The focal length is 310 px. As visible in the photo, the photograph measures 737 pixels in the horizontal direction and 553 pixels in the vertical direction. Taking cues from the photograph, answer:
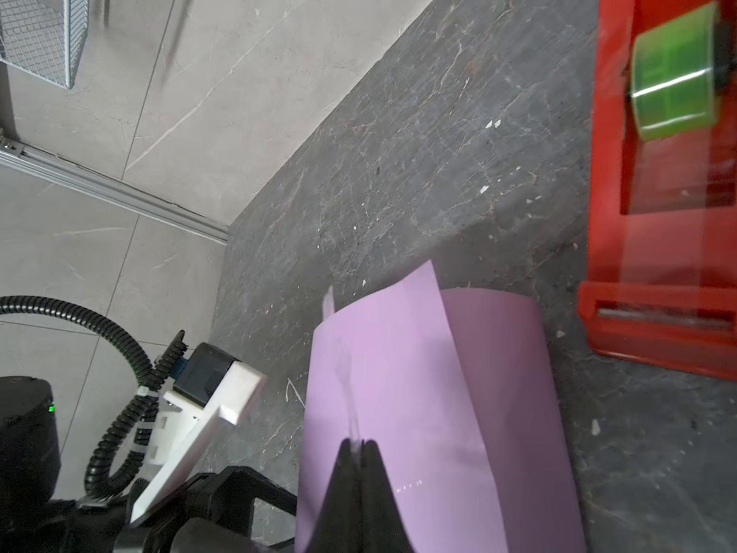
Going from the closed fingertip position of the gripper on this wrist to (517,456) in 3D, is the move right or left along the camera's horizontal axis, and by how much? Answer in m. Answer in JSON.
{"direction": "right", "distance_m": 0.060}

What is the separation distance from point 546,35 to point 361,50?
0.916ft

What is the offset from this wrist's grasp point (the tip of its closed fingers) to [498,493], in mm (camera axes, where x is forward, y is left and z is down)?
(13, -47, 19)

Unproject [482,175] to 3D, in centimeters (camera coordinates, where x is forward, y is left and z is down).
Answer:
(24.3, -8.8, -7.3)

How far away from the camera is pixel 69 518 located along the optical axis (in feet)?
0.537

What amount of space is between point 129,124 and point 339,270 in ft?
1.609

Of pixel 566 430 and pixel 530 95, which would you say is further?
pixel 530 95

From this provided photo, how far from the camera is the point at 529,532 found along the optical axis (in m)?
0.110

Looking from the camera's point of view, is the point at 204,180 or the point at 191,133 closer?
the point at 191,133

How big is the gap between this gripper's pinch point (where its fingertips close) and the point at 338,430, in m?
0.082

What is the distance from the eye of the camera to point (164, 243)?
0.715m

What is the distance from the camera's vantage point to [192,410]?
17.9 centimetres

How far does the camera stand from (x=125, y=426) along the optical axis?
0.546 ft

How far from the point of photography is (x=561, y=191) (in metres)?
0.196

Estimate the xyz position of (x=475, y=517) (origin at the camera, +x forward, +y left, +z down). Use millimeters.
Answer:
(109, -38, 79)

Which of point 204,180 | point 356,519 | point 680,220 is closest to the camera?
point 356,519

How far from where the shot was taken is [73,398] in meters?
0.536

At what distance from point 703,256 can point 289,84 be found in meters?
0.515

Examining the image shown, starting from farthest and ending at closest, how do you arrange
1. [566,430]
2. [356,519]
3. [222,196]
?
[222,196], [566,430], [356,519]

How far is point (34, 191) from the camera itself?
22.80 inches

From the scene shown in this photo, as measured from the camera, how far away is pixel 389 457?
14.0 centimetres

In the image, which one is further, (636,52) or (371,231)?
(371,231)

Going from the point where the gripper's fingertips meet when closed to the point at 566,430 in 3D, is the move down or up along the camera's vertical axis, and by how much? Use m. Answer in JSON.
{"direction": "down", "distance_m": 0.024}

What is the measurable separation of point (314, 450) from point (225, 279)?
0.562 m

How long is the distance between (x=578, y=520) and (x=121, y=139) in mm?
773

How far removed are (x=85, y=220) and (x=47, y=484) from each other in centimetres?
65.2

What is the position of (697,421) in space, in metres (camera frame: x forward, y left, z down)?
(0.132, -0.137, 0.057)
